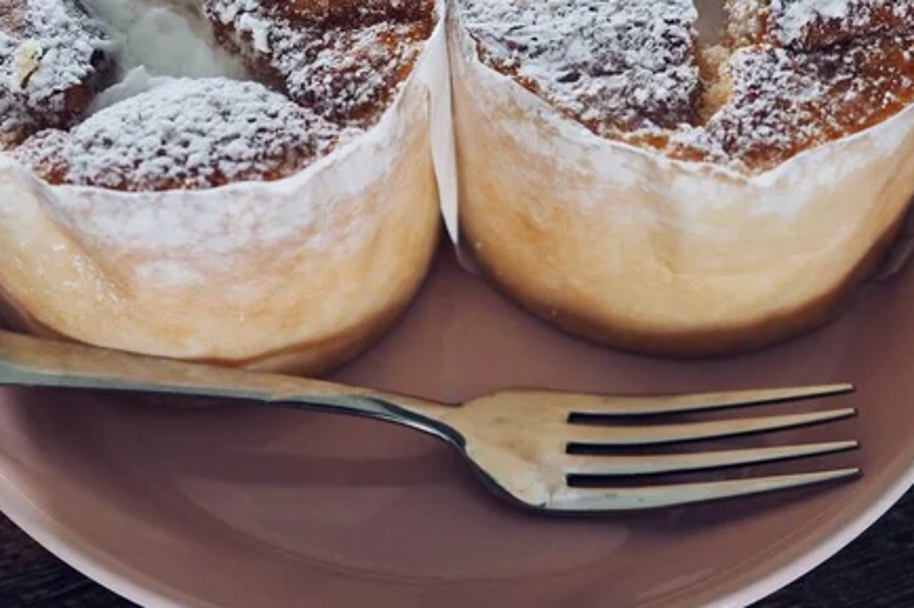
**Checking: how far is the paper baking wrapper near (660,205) from my camera right now, in mm?**
The distance between the lens and the paper baking wrapper near (660,205) is 294 mm.

**Checking: how far is the round pastry near (693,49) from my camera right now, in mm?**
The distance between the lens and the round pastry near (693,49) is 299 mm.

**Checking: how far is the fork tine near (687,491) from my camera right now, in mm?**
The distance between the lens and the fork tine near (687,491) is 304 mm.

